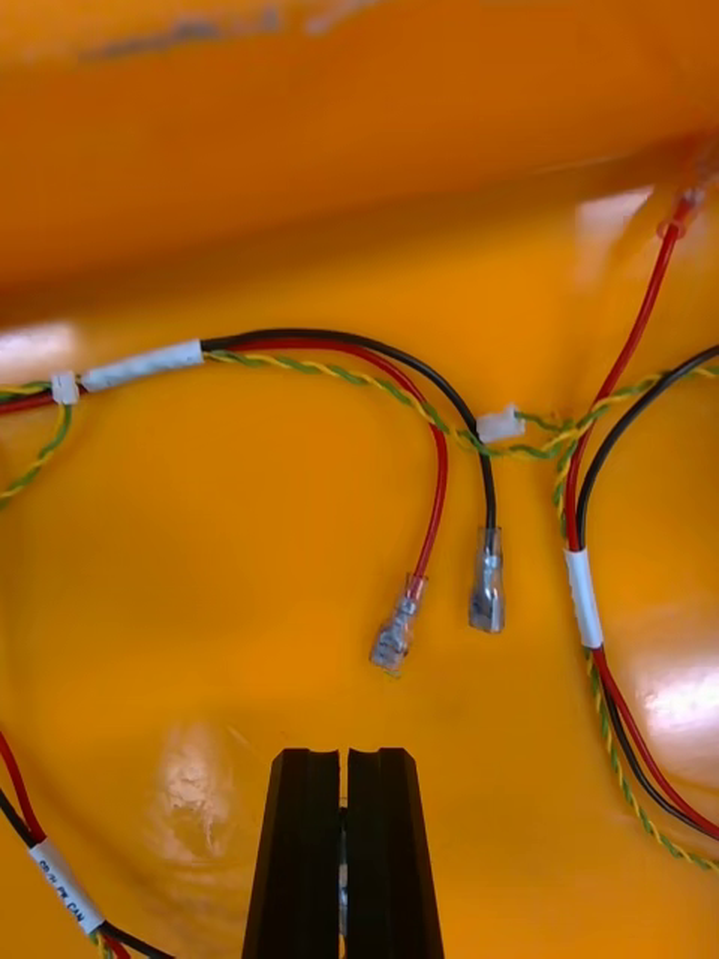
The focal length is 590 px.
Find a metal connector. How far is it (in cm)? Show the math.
Position in the image: (487, 594)
Edges: (486, 529), (486, 631)
Size in pixels = 631 - 529 = 102 px
Actual size ≈ 2.2 cm
Depth = focal length · actual size / size in pixels = 590 · 2.2 / 102 = 12.7 cm
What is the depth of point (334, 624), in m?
0.130
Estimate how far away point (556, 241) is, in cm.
11.3
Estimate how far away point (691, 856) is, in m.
0.145
